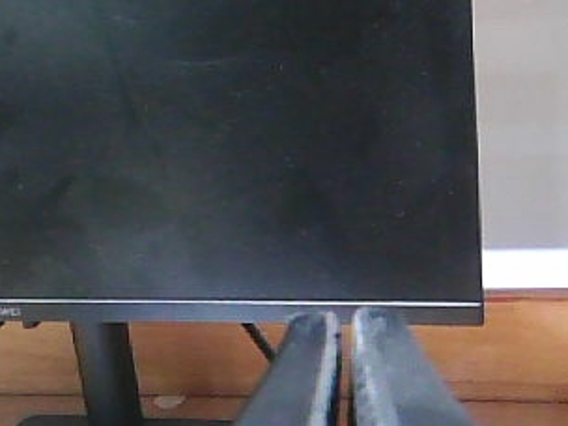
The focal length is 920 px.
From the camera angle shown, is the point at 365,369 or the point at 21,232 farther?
the point at 21,232

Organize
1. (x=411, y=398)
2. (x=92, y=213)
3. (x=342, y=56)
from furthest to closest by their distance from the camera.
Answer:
(x=92, y=213) > (x=342, y=56) > (x=411, y=398)

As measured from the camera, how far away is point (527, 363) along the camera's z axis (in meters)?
0.661

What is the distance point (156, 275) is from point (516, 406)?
0.314 metres

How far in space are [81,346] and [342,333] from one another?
265mm

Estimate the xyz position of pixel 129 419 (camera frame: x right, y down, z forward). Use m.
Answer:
(-0.107, 0.143, 0.667)

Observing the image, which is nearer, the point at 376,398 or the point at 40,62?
the point at 376,398

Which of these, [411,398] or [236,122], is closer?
[411,398]

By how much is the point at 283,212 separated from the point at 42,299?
0.151 m

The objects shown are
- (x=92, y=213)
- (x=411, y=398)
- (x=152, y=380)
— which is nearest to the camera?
(x=411, y=398)

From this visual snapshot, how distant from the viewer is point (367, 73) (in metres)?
0.433

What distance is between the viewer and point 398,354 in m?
0.105

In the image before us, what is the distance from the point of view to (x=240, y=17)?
44.1 centimetres

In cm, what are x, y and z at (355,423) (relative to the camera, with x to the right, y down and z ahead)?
(0.8, 2.4, 10.8)

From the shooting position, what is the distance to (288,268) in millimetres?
478

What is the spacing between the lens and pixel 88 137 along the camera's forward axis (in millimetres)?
484

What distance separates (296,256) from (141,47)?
13.1cm

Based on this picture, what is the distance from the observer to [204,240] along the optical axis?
1.593 feet

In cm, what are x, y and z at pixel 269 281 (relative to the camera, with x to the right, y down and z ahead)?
(-0.7, 3.5, 48.3)

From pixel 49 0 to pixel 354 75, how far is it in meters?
0.158

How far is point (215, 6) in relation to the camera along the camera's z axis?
44.3 cm

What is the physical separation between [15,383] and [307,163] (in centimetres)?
41.9

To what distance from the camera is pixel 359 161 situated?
0.449 metres
